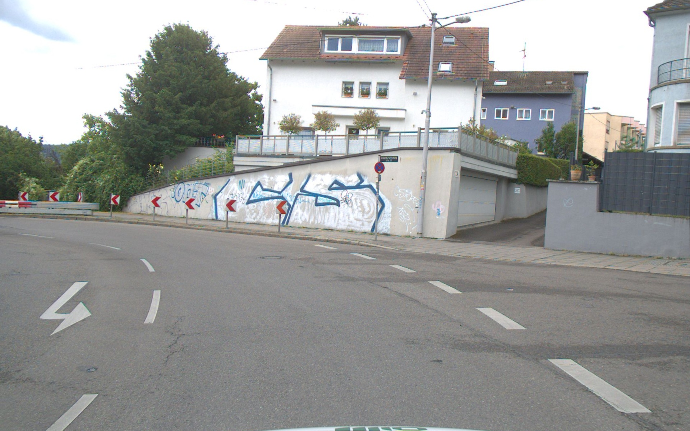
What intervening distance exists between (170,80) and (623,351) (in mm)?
34657

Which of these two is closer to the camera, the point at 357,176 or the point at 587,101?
the point at 357,176

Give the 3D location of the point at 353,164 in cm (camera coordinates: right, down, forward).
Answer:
(11, -201, 2568)

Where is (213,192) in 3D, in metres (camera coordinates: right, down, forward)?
(-7.48, -1.00, 31.55)

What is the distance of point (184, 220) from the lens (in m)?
31.5

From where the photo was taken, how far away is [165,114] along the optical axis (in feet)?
116

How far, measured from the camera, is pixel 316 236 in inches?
873

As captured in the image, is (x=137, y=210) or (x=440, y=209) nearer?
(x=440, y=209)

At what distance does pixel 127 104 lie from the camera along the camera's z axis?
119 ft

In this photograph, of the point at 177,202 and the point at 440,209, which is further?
the point at 177,202

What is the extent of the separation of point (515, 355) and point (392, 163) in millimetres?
18629

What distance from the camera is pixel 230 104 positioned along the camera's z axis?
3881 centimetres

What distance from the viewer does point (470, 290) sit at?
1077 centimetres

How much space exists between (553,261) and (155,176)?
31.2m

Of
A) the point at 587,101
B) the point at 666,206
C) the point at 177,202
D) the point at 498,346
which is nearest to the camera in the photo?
the point at 498,346

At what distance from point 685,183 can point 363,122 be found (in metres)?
13.8

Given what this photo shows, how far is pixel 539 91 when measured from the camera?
52.2 metres

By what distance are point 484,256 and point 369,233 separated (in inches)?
311

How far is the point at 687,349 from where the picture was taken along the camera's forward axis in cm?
626

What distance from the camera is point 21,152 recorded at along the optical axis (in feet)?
165

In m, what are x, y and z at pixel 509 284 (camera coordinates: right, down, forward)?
(3.08, 1.35, 11.25)

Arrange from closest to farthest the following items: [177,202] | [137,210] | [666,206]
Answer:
[666,206] < [177,202] < [137,210]

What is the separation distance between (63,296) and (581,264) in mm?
12364
